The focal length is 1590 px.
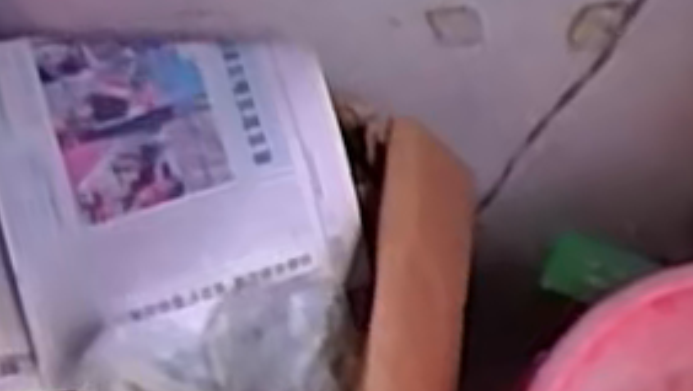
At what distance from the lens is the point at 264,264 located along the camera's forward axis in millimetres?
1225

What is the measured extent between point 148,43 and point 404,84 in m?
0.226

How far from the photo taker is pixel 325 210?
4.132ft

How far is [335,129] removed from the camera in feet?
4.101

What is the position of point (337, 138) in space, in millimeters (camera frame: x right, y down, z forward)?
(-7, -44, 1249)

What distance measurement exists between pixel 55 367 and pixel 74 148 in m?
0.172

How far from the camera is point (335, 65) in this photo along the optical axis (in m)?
1.343

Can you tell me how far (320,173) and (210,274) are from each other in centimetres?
12.0

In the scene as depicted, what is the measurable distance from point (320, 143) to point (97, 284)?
0.207 metres

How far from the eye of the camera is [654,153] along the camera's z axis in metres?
1.359

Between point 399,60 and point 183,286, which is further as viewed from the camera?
point 399,60

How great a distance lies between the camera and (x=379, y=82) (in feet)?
4.447

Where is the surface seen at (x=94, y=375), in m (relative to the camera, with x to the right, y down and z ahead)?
(-0.183, 0.131, 1.150)

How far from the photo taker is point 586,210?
56.22 inches

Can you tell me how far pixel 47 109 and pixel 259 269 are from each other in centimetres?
21.1

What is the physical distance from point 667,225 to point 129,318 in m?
0.523

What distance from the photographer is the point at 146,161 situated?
1229 millimetres

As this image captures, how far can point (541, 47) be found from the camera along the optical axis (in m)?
1.322

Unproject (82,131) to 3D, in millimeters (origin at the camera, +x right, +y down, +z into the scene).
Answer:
(-207, -50, 1236)
